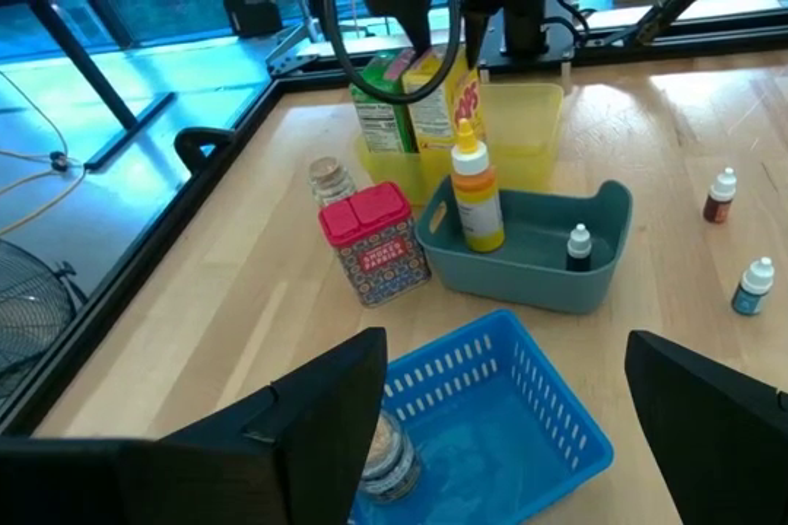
Q: how long the red box at <367, 223> is, in m? Round it. Return JSON.
A: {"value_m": 0.09}
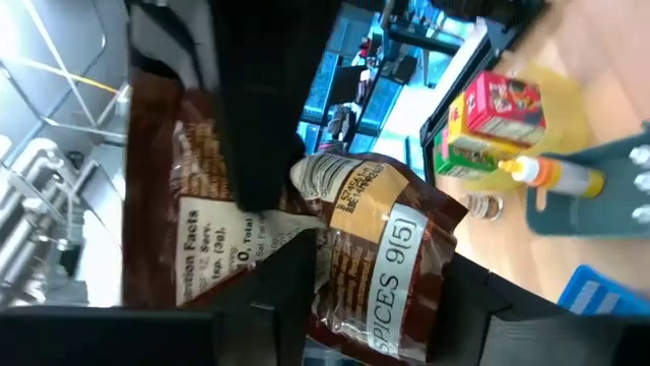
Q: how long the squeeze bottle at <567, 178> is, in m? Round it. Return JSON.
A: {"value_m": 0.12}
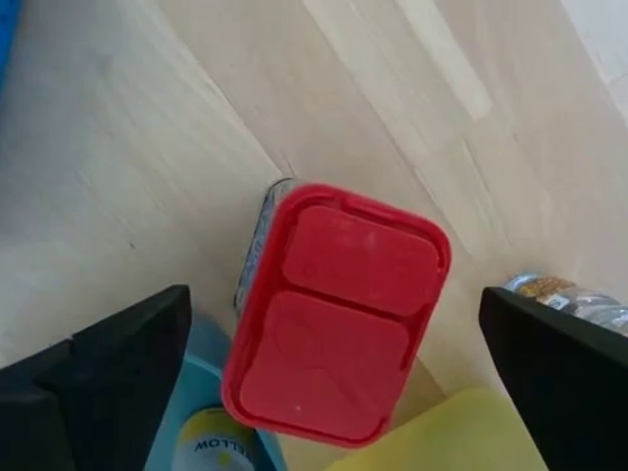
Q: how long the red lid at <356, 257> is, in m? Round it. Return JSON.
A: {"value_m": 0.06}
